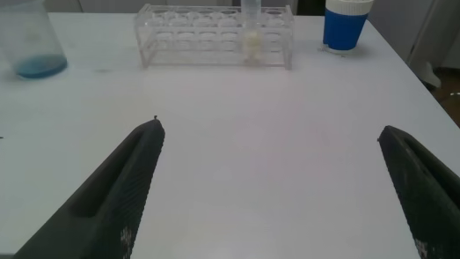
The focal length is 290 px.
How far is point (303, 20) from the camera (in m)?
0.60
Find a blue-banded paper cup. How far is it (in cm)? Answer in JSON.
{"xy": [350, 1], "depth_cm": 43.5}
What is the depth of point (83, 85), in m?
0.42
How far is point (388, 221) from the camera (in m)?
0.25
